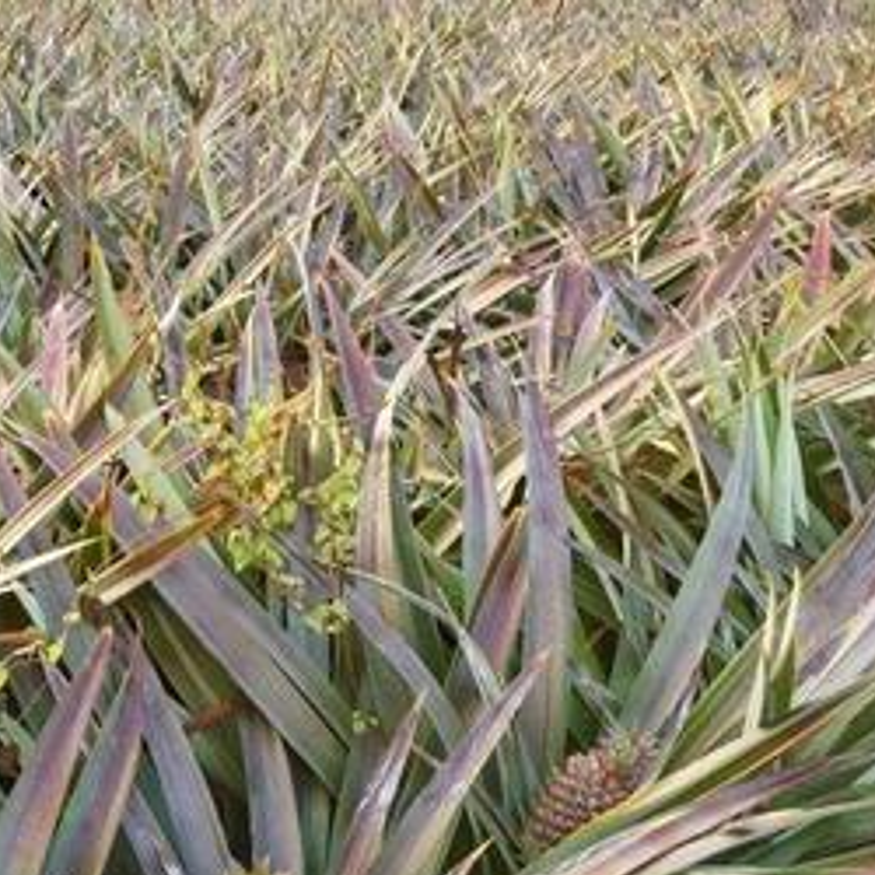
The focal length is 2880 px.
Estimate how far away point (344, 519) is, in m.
3.219
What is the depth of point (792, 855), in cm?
283.7
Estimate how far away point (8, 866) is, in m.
2.782
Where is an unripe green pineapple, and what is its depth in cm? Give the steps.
Pixel: (589, 789)
Edges: (526, 838), (645, 740)
Apparent span = √((645 − 526)² + (838 − 740)²) = 154 px
True span ≈ 15.1 cm
Depth = focal length × true span ÷ apparent span = 2880 × 15.1 ÷ 154 = 282.4 cm
